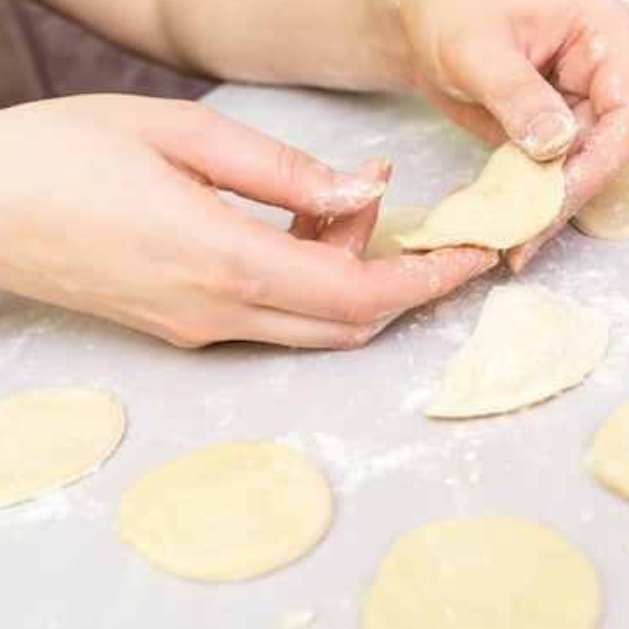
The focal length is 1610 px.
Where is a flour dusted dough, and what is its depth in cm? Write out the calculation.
Position in the image: (226, 511)
Edges: (117, 525), (331, 497)
Apparent size = sqrt((331 - 117)**2 + (525 - 497)**2) = 216 px
Physical size ~ 7.3 cm
Distance = focal length * physical size / apparent size = 1610 * 7.3 / 216 = 54.4 cm
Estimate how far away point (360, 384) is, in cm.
60.4
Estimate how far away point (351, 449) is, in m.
0.574
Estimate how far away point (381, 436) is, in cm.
57.7
